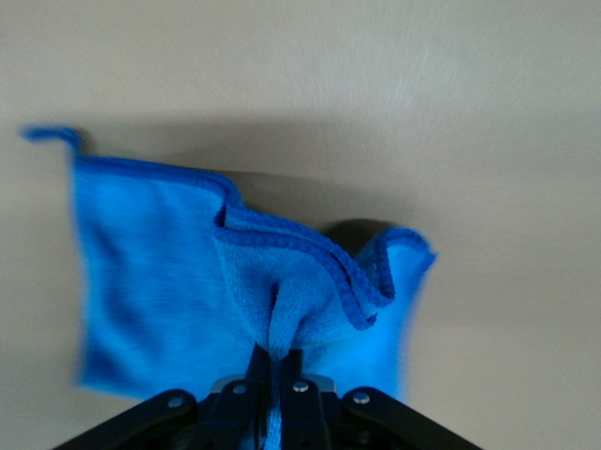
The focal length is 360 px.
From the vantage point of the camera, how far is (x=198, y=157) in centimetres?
18.7

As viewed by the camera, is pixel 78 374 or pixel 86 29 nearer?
pixel 86 29

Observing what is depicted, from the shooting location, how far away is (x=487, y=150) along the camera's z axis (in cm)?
18.5

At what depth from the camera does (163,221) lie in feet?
0.595

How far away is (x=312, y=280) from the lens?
0.470 ft

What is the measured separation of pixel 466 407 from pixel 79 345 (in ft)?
0.809

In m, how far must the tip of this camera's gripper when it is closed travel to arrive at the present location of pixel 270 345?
0.027

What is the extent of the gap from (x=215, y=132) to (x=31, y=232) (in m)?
0.119

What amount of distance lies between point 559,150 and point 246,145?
0.160m

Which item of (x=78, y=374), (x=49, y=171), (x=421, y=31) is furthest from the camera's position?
(x=78, y=374)

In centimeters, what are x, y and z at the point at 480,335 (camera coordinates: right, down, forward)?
(10.6, 6.5, 21.6)

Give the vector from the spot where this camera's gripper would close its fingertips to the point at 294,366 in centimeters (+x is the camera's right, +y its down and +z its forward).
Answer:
(0.8, -0.8, -2.9)

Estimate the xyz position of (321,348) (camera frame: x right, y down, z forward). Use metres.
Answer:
(0.008, 0.054, 0.162)

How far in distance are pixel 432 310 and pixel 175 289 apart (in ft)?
0.480

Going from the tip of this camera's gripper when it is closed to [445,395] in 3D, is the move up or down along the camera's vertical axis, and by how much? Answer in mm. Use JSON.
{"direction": "down", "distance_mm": 48}

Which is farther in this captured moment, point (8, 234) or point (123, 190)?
point (8, 234)

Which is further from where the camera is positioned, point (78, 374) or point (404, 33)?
point (78, 374)

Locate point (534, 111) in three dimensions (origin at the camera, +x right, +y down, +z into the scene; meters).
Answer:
(0.115, -0.057, 0.179)

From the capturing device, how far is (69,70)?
17.4cm

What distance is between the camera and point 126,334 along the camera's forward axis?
201 millimetres

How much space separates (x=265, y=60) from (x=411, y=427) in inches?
6.33

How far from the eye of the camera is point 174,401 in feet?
0.355

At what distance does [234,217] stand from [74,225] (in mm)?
91

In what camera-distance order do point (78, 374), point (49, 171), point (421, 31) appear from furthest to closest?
point (78, 374) > point (49, 171) > point (421, 31)

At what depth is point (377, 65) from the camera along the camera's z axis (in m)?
0.173

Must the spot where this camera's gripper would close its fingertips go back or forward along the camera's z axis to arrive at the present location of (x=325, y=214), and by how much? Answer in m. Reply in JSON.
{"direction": "forward", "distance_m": 0.032}

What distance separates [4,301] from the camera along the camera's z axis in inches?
8.35
